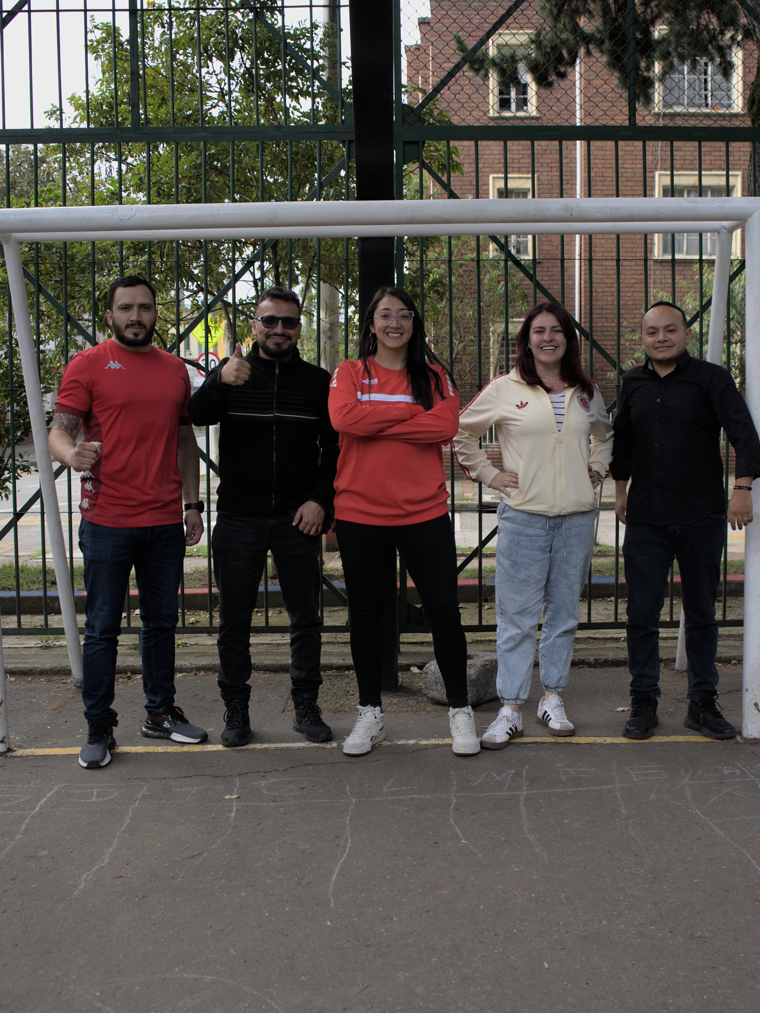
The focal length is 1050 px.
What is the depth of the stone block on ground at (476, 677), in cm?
530.5
